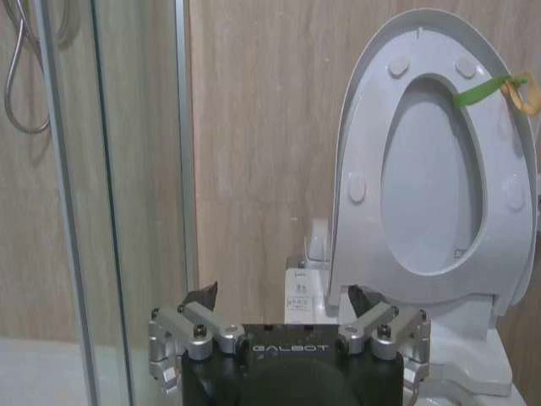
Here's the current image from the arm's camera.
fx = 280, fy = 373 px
The scene depth at the lid at (431,187) is 0.595 m.
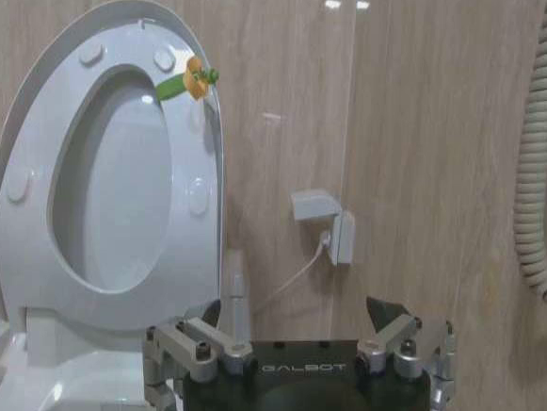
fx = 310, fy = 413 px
The scene depth at the raised lid at (112,196) is 0.578 m.
